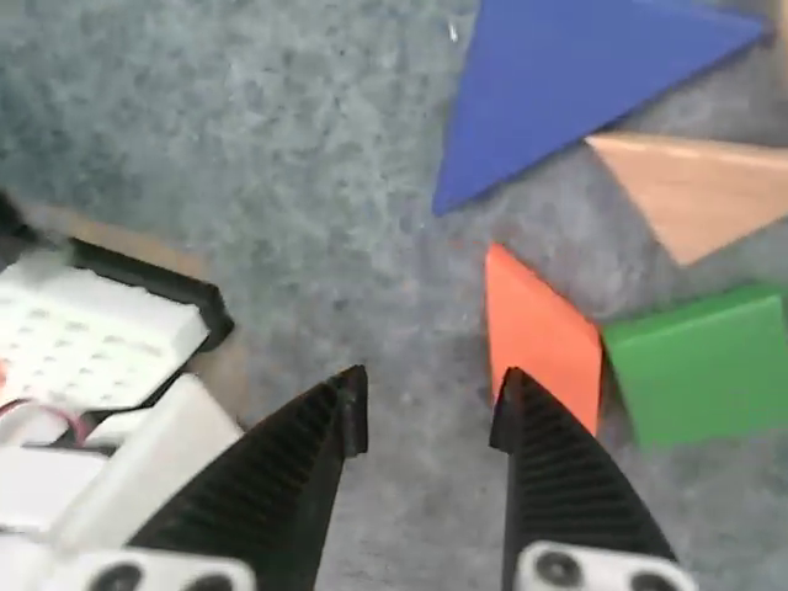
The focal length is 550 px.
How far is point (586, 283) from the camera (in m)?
0.127
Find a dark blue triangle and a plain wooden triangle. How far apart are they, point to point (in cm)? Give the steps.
Dark blue triangle: pixel (580, 73), depth ≈ 9.6 cm
Plain wooden triangle: pixel (690, 190), depth ≈ 10.4 cm
Gap across the image ≈ 3.0 cm
Depth gap = 10.4 - 9.6 = 0.8 cm
Total distance = √(gap across the image² + depth gap²) = √(3.0² + 0.8²) = 3.1 cm
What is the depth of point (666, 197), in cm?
10.6
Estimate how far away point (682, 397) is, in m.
0.128
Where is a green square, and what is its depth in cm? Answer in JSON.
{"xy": [697, 362], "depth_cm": 12.3}
